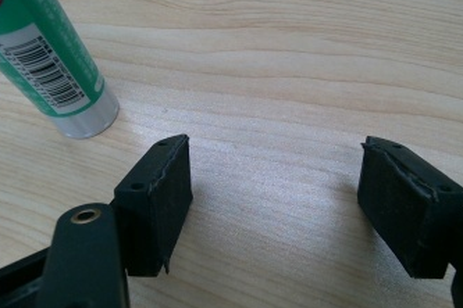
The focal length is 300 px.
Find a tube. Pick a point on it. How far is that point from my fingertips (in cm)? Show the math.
Where the fingertips would meet: at (275, 165), depth ≈ 11.2 cm
Tube: at (34, 58), depth ≈ 8.6 cm
Forward = object depth - fingertip depth = 8.6 - 11.2 = -2.6 cm
Right of the fingertips ≈ -7.1 cm
Down from the fingertips ≈ -3.2 cm
Straight-line distance = √(forward² + right² + down²) = √((-2.6)² + (-7.1)² + (-3.2)²) = 8.2 cm
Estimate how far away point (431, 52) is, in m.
0.143
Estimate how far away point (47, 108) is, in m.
0.103
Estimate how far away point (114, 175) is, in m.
0.111
